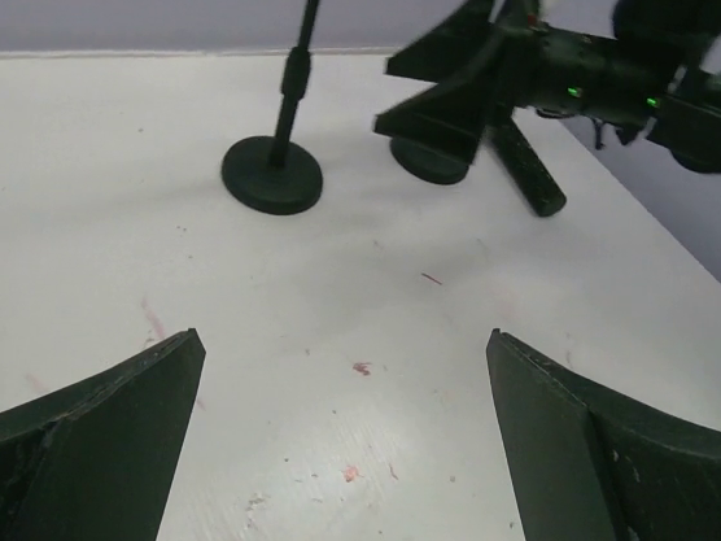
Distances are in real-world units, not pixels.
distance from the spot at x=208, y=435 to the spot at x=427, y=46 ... 14 in
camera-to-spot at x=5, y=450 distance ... 3 in
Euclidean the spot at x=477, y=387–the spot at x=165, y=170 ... 15 in
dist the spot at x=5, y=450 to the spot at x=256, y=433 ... 13 in
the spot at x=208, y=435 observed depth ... 15 in
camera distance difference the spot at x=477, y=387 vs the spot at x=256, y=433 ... 3 in
